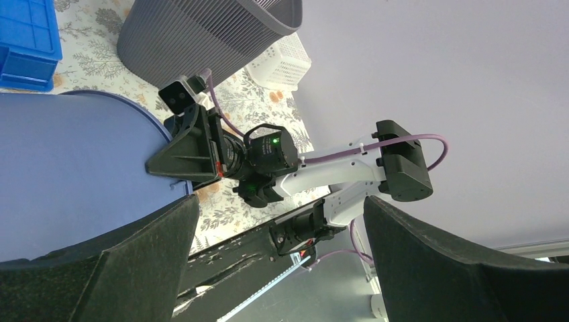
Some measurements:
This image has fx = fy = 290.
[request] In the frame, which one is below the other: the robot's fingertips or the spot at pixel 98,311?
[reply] the spot at pixel 98,311
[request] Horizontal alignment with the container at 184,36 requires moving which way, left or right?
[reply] left
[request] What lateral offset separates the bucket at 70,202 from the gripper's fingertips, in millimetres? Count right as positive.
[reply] -164
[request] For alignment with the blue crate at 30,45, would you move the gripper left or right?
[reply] left
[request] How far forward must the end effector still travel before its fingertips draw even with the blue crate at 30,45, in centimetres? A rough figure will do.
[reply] 28
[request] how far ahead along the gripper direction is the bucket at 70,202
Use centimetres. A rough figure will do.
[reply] 4
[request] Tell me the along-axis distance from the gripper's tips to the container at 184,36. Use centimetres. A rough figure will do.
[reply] 40
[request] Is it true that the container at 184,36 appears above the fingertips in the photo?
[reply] yes
